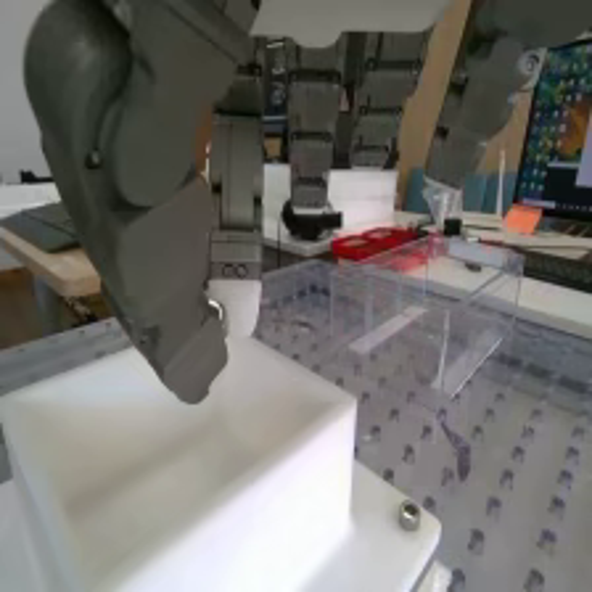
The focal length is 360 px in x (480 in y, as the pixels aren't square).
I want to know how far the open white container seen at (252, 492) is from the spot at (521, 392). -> Around 249 millimetres.
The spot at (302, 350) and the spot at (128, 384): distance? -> Around 179 millimetres.
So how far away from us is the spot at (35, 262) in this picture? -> Around 709 millimetres.
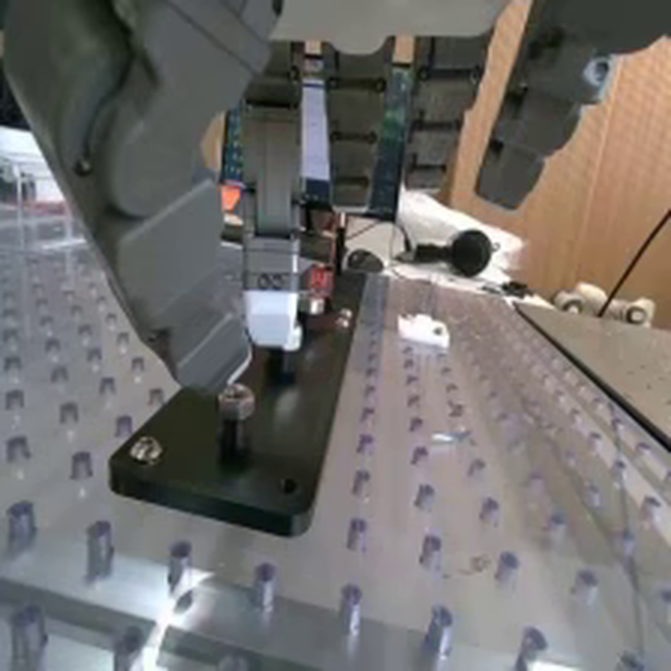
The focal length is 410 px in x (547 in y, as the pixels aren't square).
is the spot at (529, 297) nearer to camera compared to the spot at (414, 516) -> No.
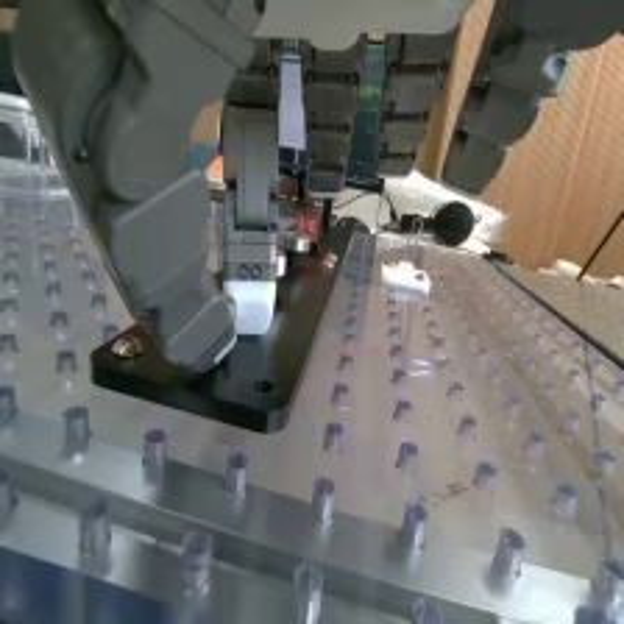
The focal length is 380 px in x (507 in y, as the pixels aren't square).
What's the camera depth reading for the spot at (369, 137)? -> Around 1128 millimetres.
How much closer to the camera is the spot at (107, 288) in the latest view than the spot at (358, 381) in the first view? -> 87 millimetres.
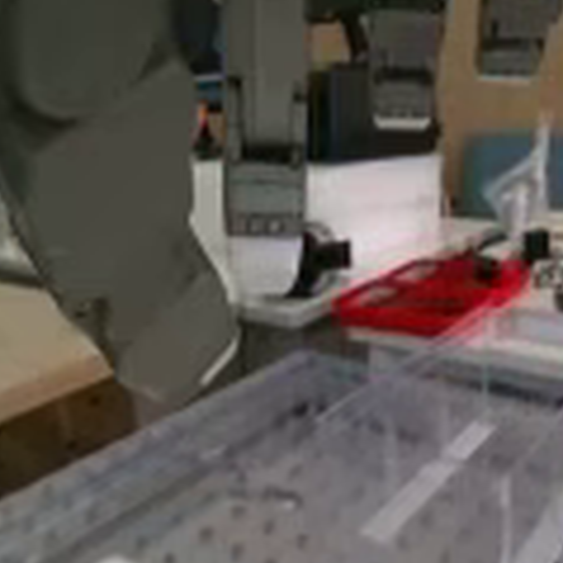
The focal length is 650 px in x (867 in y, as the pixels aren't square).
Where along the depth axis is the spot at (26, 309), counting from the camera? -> Around 896 millimetres.
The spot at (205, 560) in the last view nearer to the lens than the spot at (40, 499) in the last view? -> Yes.
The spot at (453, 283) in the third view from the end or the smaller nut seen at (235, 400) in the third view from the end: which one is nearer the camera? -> The smaller nut seen at (235, 400) in the third view from the end.
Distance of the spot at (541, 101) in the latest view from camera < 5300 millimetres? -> Yes.
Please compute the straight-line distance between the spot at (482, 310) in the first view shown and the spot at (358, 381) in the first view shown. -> Around 110 millimetres.
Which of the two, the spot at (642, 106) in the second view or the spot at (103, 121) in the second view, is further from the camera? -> The spot at (642, 106) in the second view.
